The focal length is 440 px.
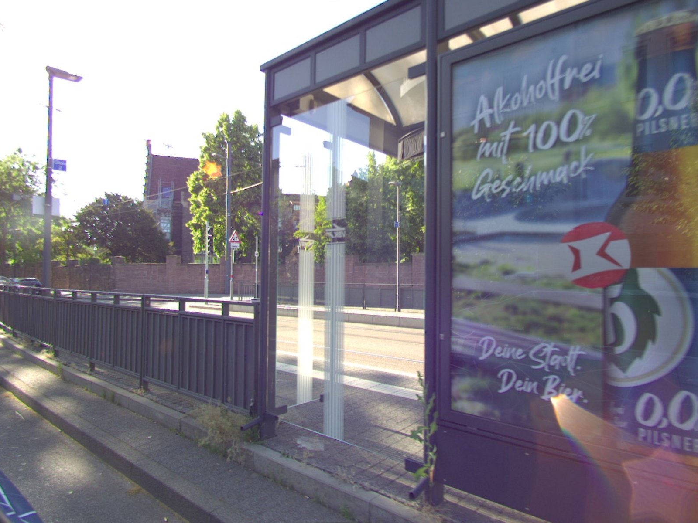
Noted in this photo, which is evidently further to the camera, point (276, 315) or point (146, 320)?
point (276, 315)

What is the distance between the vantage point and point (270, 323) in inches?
569

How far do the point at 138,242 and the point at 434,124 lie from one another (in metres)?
46.4

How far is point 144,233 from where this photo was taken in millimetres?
44105

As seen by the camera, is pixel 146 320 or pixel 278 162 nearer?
pixel 278 162

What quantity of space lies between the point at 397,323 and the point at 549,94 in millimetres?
11510

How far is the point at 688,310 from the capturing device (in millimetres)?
1628

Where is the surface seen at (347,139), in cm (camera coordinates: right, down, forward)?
(-1, -73, 269)

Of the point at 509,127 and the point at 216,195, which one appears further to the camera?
the point at 216,195

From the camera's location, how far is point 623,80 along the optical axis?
1.78 meters

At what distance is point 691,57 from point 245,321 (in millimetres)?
14442

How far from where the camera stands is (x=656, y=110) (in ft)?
5.59

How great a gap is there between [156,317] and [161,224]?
46.5 meters

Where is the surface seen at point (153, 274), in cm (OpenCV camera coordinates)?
(-1423, 93, 3130)

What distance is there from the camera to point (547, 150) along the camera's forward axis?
196 centimetres

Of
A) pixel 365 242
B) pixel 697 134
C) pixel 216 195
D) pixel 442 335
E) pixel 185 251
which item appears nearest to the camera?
pixel 697 134

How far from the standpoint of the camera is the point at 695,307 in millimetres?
1625

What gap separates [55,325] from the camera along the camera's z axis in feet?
20.3

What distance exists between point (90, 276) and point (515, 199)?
39331mm

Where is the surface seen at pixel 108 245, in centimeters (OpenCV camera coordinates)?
(-2694, -171, 4794)

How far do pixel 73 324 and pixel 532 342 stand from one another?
9.23 m

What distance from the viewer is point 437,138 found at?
7.27 ft

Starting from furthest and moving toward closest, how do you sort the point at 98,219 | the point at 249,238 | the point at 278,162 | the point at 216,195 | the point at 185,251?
the point at 185,251, the point at 98,219, the point at 249,238, the point at 216,195, the point at 278,162
